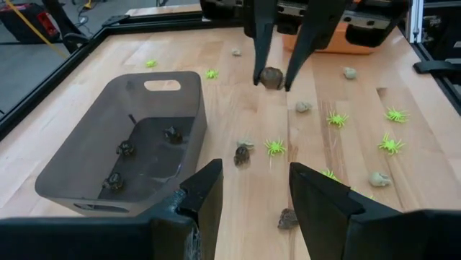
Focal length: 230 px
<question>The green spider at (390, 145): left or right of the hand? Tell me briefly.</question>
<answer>The green spider at (390, 145) lies to the gripper's right.</answer>
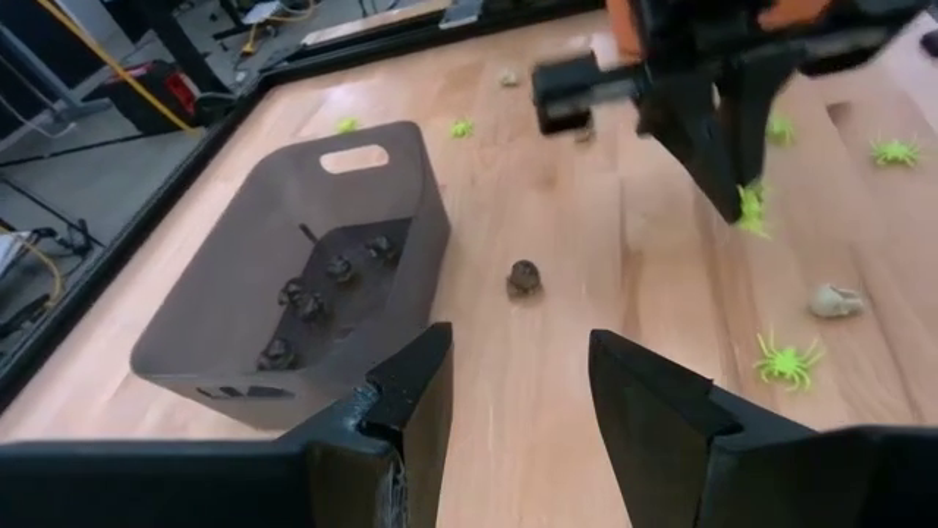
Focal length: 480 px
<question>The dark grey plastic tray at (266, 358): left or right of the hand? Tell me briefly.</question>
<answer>The dark grey plastic tray at (266, 358) lies to the gripper's left.</answer>
